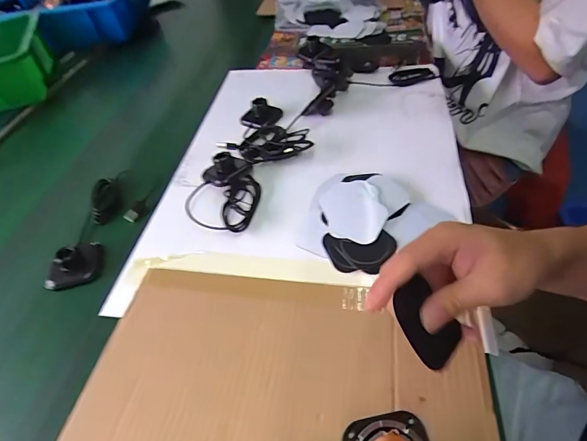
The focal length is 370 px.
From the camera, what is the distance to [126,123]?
949 mm

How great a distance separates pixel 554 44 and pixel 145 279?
632mm

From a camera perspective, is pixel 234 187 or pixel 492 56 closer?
pixel 234 187

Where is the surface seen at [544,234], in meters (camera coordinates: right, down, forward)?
(0.195, 0.011, 0.290)

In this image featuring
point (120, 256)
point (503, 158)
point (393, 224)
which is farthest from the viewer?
point (503, 158)

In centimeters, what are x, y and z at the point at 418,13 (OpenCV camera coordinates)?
(28.5, -47.0, 84.8)

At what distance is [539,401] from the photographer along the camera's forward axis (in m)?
0.412

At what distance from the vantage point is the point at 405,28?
2.605ft

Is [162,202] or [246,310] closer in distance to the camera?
[246,310]

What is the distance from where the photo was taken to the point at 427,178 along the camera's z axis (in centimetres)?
48.4

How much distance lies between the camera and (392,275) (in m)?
0.233

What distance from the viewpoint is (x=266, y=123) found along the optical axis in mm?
589

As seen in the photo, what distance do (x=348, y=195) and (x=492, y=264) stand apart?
21.5 cm

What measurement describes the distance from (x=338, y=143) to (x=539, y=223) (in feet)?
2.120

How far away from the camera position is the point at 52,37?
2.767 ft

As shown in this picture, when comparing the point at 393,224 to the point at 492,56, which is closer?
the point at 393,224

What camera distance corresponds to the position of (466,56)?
2.238ft

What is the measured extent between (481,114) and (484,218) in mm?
264

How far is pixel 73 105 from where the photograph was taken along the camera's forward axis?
0.866 m

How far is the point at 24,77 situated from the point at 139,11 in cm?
36.9

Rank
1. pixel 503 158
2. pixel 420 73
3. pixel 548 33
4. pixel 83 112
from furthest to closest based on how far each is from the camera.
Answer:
pixel 83 112 → pixel 503 158 → pixel 420 73 → pixel 548 33

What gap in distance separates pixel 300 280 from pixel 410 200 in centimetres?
16.2

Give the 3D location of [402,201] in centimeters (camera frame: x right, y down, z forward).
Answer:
(12.7, -2.2, 43.3)
